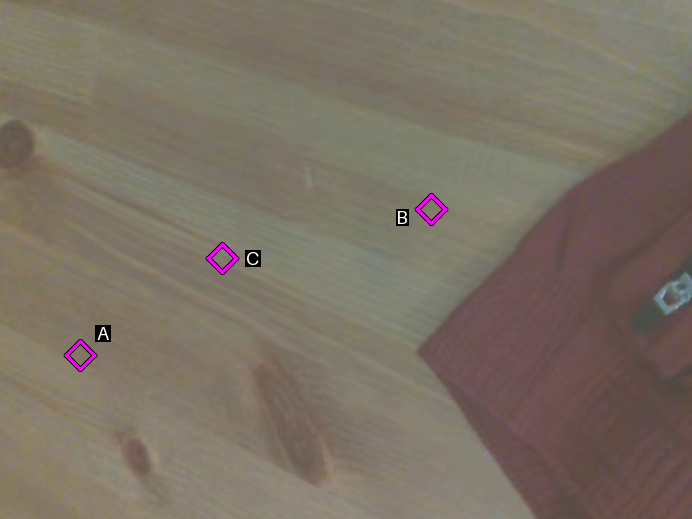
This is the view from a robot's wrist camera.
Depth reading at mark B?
285 mm
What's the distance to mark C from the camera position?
326 mm
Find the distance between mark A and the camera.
365 mm
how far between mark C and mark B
89 mm
